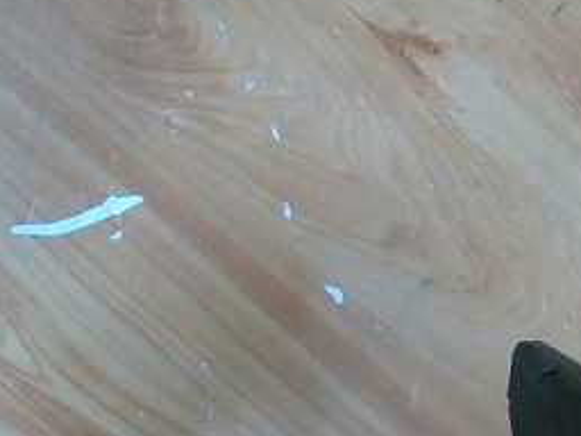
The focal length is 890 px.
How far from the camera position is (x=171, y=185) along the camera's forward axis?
0.765 ft

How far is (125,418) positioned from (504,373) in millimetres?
108

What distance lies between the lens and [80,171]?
228mm

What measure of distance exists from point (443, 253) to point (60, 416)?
0.371 feet

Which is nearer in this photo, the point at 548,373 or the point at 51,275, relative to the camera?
the point at 548,373

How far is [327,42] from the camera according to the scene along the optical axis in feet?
0.790

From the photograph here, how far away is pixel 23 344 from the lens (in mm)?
226

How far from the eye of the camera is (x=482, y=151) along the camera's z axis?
25.0cm

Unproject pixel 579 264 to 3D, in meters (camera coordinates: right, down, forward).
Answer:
(0.084, 0.014, 0.257)

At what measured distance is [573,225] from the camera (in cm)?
25.6

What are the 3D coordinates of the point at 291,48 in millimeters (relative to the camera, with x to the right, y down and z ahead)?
(0, -45, 239)

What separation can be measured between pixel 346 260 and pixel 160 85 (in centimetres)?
6.8

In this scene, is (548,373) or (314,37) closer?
(548,373)

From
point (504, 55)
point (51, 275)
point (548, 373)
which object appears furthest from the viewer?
point (504, 55)

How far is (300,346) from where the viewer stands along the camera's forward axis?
24.1 cm

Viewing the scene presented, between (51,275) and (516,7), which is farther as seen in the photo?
(516,7)

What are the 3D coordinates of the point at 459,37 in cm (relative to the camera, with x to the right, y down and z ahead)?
(4.7, -5.0, 24.8)

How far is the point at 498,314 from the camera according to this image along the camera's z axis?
25.2 cm

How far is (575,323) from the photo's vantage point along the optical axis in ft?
0.842

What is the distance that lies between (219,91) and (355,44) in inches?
1.56

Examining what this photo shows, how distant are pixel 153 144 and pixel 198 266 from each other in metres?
0.034

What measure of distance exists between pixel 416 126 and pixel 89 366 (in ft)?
0.360

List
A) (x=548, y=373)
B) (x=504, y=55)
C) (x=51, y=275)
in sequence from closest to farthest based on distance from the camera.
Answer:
(x=548, y=373) < (x=51, y=275) < (x=504, y=55)
